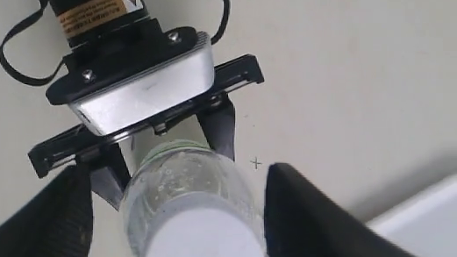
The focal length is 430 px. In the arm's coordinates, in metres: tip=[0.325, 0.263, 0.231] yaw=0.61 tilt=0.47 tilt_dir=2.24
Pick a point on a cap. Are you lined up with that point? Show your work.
Cap: pixel (202, 255)
Where the gripper would land: (180, 174)
Offset right in the image ≈ 0.006 m
Offset up in the image ≈ -0.020 m
Image right, in the arm's axes = (cos(yaw), sin(yaw)) = (cos(0.61), sin(0.61)) = (0.820, 0.573)
Image up, in the arm's axes = (-sin(yaw), cos(yaw)) = (-0.573, 0.820)
Move = offset right · image right + offset up · image up = 0.006 · (0.820, 0.573) + (-0.020) · (-0.573, 0.820) = (0.016, -0.013) m
Target = tip + move = (0.325, 0.263) + (0.016, -0.013) = (0.341, 0.250) m
Length of the move = √(0.016² + (-0.013)²) = 0.021 m
Lined up (within 0.02 m)? 0.021 ≥ 0.02, so no
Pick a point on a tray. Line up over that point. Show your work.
Tray: pixel (422, 224)
Where the gripper would land: (180, 174)
Offset right in the image ≈ 0.208 m
Offset up in the image ≈ -0.060 m
Image right, in the arm's axes = (cos(yaw), sin(yaw)) = (cos(0.61), sin(0.61)) = (0.820, 0.573)
Image up, in the arm's axes = (-sin(yaw), cos(yaw)) = (-0.573, 0.820)
Move = offset right · image right + offset up · image up = 0.208 · (0.820, 0.573) + (-0.060) · (-0.573, 0.820) = (0.205, 0.070) m
Target = tip + move = (0.325, 0.263) + (0.205, 0.070) = (0.530, 0.333) m
Length of the move = √(0.205² + 0.070²) = 0.217 m
Lined up to begin with (within 0.02 m)? 0.217 ≥ 0.02, so no
